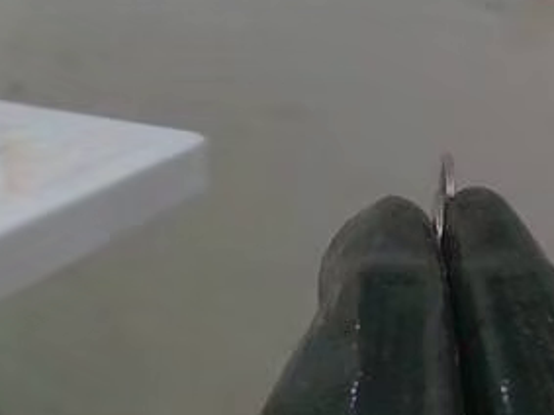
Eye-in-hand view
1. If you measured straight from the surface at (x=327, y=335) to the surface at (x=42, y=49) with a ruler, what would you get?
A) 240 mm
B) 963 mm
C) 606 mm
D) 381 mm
B
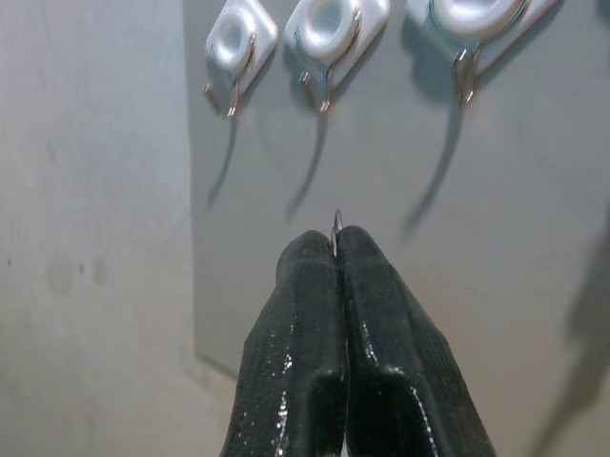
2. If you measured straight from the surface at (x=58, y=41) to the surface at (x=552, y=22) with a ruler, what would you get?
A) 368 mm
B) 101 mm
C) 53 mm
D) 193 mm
A
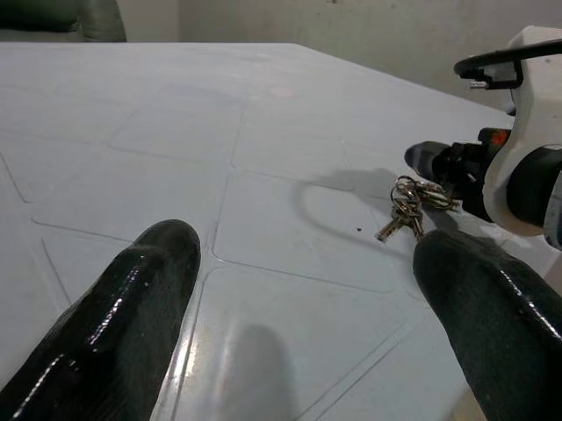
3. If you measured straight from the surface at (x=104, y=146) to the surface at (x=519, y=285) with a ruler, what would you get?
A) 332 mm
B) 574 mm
A
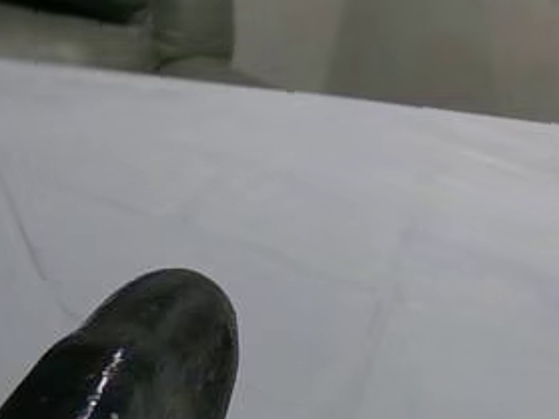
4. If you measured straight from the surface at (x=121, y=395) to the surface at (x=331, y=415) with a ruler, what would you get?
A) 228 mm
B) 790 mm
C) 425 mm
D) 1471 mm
A
